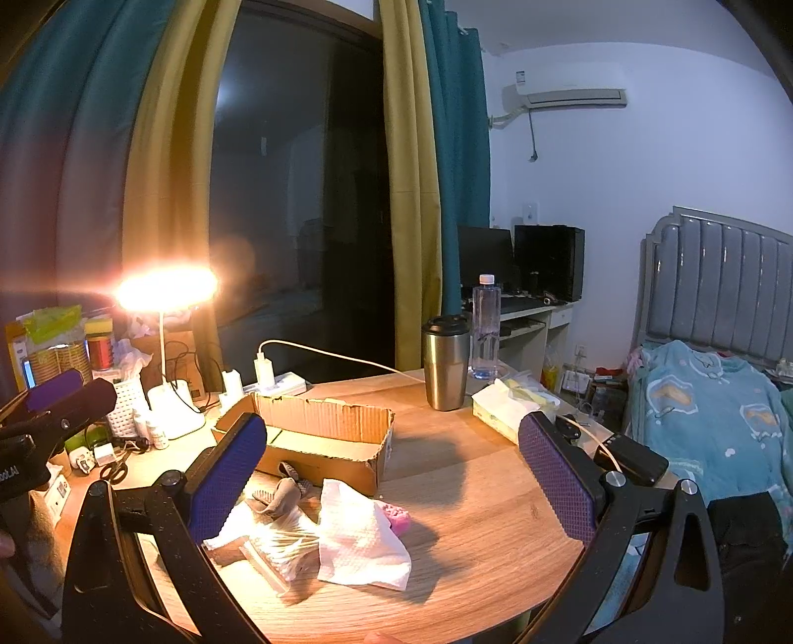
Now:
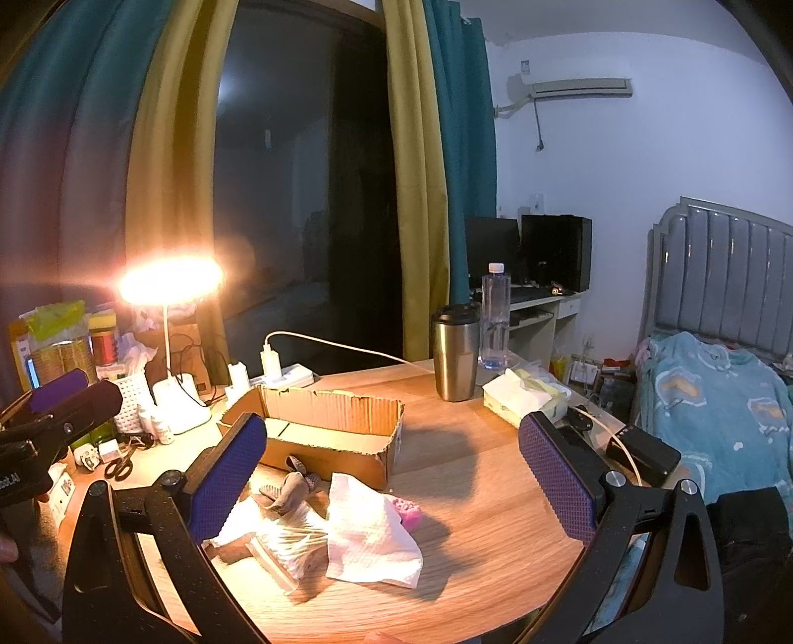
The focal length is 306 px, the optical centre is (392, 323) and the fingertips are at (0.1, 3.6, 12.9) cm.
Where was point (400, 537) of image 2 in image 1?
[389, 541]
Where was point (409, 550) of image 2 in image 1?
[398, 554]
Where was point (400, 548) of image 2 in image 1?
[389, 551]
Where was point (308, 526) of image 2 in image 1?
[300, 530]
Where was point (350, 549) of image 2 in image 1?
[341, 552]
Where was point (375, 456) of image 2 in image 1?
[365, 463]
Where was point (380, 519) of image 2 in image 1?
[370, 524]
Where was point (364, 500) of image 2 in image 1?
[354, 505]
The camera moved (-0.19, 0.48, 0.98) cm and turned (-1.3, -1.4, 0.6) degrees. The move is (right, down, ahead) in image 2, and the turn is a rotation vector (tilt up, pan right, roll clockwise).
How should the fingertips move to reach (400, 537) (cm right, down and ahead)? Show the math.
In image 1: (389, 541)
Lens distortion: too large to triangulate
Depth by eye ~ 23.5 cm
Right of the camera ~ 0.8 cm
Down from the camera ~ 20.0 cm
Offset = (right, down, depth) - fingertips = (0.8, 20.0, 23.5) - (0.1, 3.6, 12.9) = (0.7, 16.4, 10.6) cm
Would the fingertips close on that exact spot? no
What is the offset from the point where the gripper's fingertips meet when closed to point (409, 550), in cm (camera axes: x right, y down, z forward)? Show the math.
In image 1: (398, 554)
Lens distortion: too large to triangulate
Depth by eye ~ 22.9 cm
Right of the camera ~ 1.6 cm
Down from the camera ~ 21.4 cm
Offset = (right, down, depth) - fingertips = (1.6, 21.4, 22.9) - (0.1, 3.6, 12.9) = (1.5, 17.8, 10.0) cm
Would the fingertips close on that exact spot? no
